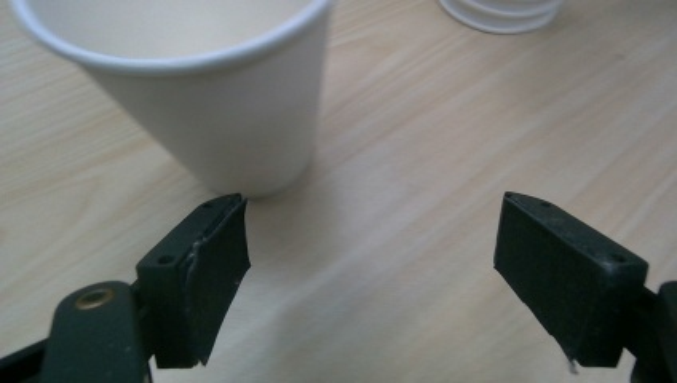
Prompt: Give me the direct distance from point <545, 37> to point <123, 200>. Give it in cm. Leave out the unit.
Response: 27.0

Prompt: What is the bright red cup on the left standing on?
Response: The cup on the left is white, not red, and it stands on a light wood-grained surface.

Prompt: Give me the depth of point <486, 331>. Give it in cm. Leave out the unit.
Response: 14.1

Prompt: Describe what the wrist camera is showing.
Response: The two dark jaws of the gripper are open above a pale, wood-grained surface. A plain white cup stands at the upper left, and part of a ridged white object shows at the top right edge.

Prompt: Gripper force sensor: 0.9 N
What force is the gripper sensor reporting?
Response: The gripper force sensor reports 0.9 N.

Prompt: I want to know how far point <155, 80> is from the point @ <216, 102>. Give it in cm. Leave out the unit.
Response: 1.5

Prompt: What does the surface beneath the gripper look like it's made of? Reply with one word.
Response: Wood

